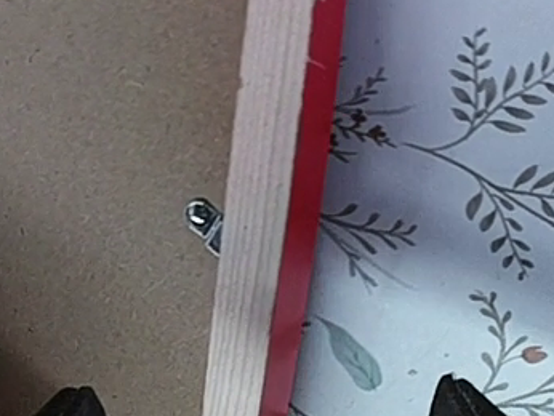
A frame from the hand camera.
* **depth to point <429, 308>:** 0.143m
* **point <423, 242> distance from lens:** 0.140m
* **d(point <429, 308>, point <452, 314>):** 0.006m
